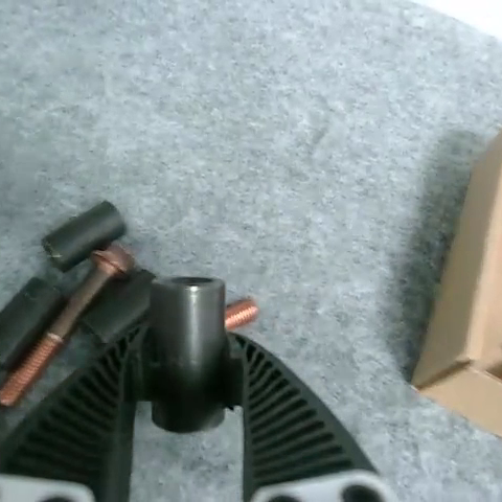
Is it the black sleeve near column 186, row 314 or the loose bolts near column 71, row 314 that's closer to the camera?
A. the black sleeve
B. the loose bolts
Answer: A.
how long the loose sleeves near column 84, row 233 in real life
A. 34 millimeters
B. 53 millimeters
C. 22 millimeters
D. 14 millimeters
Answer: A.
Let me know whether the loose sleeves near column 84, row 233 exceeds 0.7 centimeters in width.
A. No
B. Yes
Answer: B.
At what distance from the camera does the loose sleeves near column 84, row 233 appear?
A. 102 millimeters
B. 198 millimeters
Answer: B.
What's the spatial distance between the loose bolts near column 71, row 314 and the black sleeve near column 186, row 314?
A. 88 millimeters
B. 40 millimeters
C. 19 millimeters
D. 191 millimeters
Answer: A.
